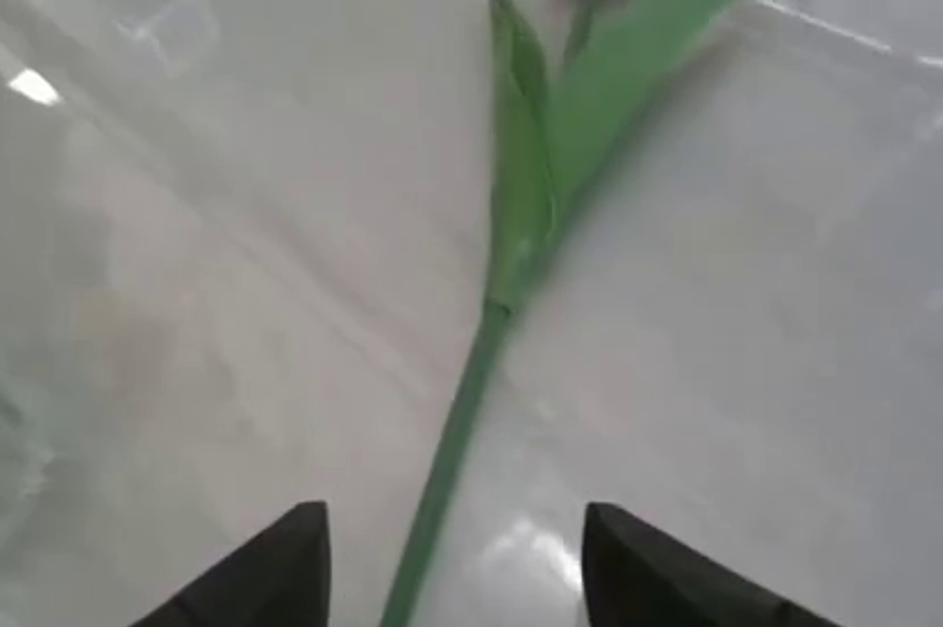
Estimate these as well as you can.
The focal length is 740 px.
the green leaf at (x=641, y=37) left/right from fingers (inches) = right 2.2
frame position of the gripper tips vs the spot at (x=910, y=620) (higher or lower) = higher
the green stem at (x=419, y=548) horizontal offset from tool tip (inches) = left 0.2
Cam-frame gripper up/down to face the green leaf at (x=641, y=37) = up
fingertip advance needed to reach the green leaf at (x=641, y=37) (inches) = 4.6
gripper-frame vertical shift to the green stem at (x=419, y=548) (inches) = down 0.8
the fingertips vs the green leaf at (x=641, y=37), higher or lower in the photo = lower
